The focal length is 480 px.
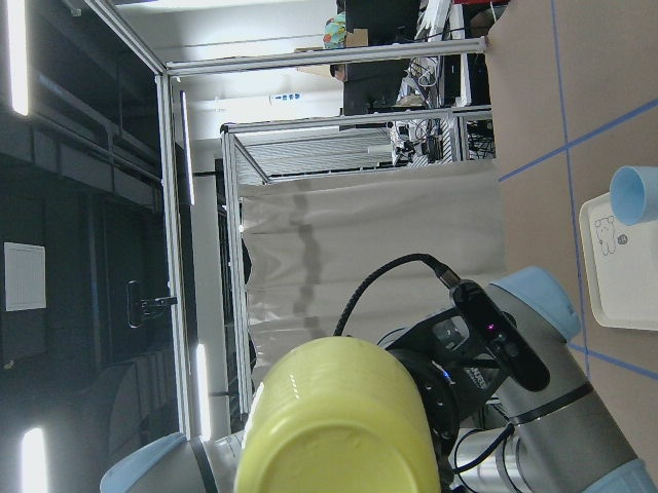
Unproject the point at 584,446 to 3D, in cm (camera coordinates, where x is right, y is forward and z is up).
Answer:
(19.2, 35.8, -15.2)

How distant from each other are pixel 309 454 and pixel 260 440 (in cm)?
1.9

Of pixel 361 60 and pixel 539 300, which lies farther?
pixel 361 60

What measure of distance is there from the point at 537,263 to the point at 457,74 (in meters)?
1.186

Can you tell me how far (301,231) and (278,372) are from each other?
1708 millimetres

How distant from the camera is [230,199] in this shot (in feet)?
6.408

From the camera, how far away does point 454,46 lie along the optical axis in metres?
1.319

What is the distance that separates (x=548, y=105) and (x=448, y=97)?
3.616 feet

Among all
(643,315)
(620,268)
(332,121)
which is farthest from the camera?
(332,121)

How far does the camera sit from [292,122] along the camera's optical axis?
2040 mm

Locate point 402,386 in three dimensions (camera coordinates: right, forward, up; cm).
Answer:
(3.3, 21.8, -6.5)

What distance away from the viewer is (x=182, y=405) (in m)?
1.325

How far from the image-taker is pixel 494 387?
0.336 metres

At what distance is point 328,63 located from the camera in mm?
1337

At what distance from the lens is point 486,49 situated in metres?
1.328

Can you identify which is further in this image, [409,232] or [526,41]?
[409,232]

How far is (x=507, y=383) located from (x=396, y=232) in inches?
60.72

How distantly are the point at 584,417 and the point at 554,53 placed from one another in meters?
0.816

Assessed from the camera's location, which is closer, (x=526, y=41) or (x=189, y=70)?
(x=526, y=41)

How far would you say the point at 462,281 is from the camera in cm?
34.1

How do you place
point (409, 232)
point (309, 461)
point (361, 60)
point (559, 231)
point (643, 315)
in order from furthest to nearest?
point (409, 232), point (361, 60), point (559, 231), point (643, 315), point (309, 461)

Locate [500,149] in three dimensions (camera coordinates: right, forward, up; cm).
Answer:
(46.5, 130.0, 26.1)

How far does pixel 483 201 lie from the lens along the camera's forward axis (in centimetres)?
190.5
